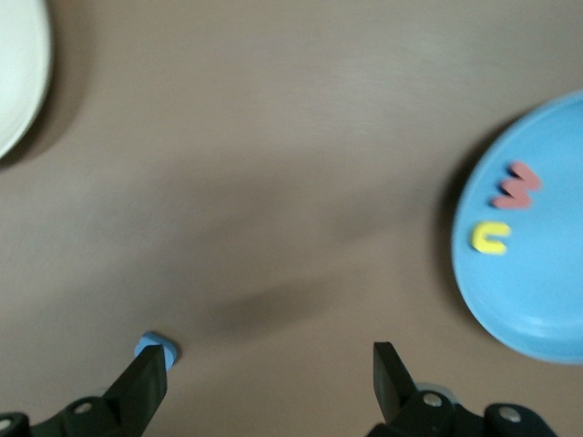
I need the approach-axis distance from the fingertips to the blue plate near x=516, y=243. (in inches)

Close to 4 inches.

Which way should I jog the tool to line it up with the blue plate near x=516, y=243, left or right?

Looks like right.

